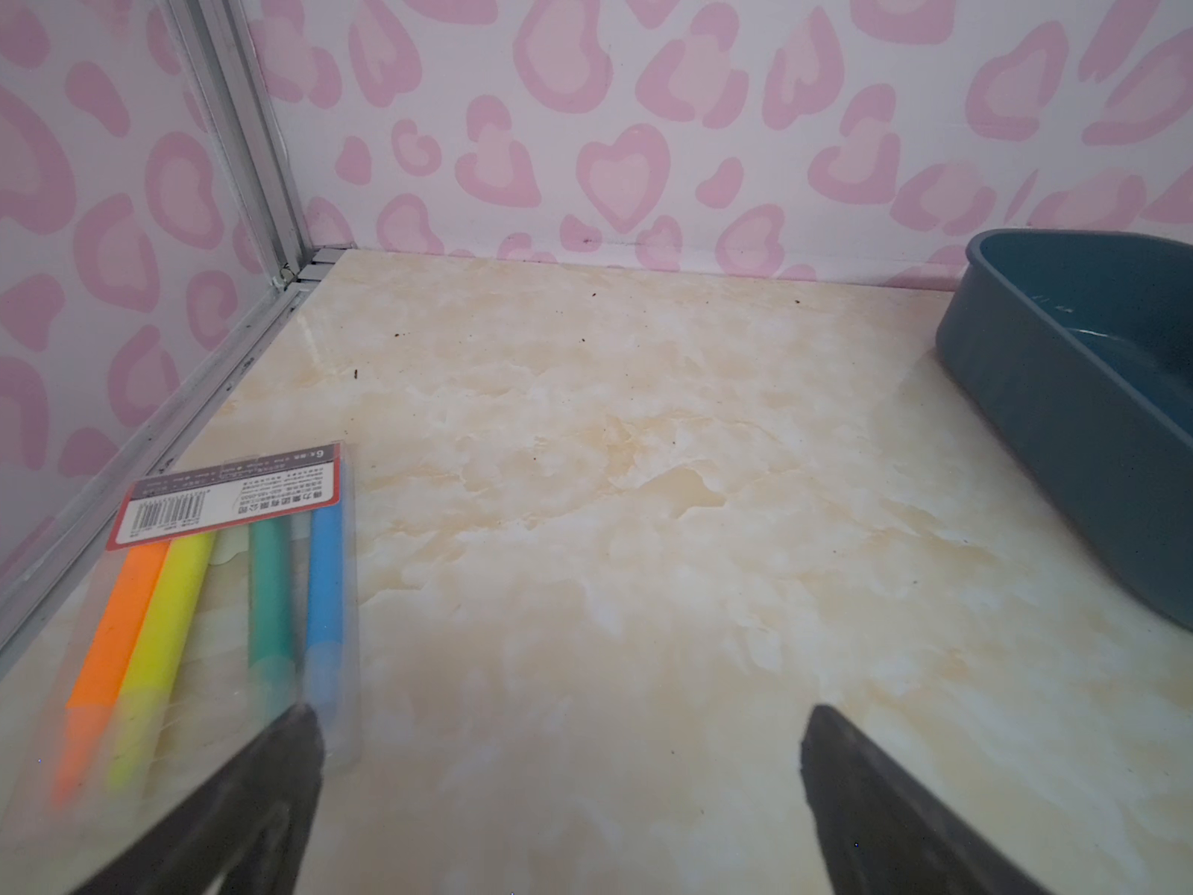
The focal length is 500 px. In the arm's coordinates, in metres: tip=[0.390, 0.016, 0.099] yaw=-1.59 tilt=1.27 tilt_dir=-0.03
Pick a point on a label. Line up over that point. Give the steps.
Label: pixel (239, 492)
Going straight down, the gripper lands at: (542, 848)
Gap right in the image ≈ -0.138 m
Gap up in the image ≈ 0.119 m
Image right, in the arm's axes = (cos(yaw), sin(yaw)) = (cos(-1.59), sin(-1.59)) = (-0.019, -1.000)
Image up, in the arm's axes = (-sin(yaw), cos(yaw)) = (1.000, -0.019)
Move = gap right × image right + gap up × image up = -0.138 × (-0.019, -1.000) + 0.119 × (1.000, -0.019) = (0.122, 0.136) m
New position = tip + move = (0.390, 0.016) + (0.122, 0.136) = (0.512, 0.152) m
Length of the move = √(0.122² + 0.136²) = 0.183 m
Lined up before moving (within 0.02 m)? 0.183 ≥ 0.02, so no
